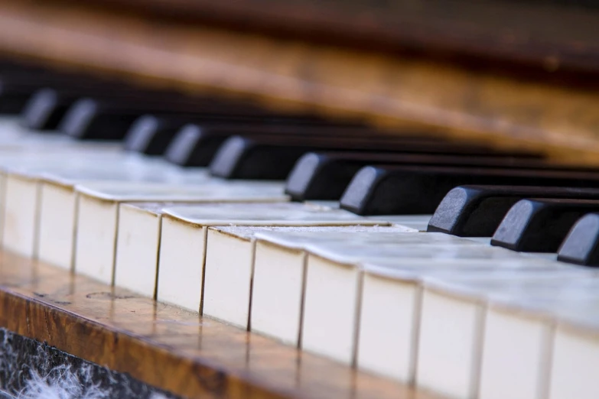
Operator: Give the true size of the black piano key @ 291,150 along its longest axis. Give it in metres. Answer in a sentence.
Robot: It's 0.091 meters long.
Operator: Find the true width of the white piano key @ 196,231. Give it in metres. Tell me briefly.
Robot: Best guess: 0.027 meters.
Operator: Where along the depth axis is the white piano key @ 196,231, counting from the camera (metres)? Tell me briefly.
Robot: About 0.322 meters from the camera.
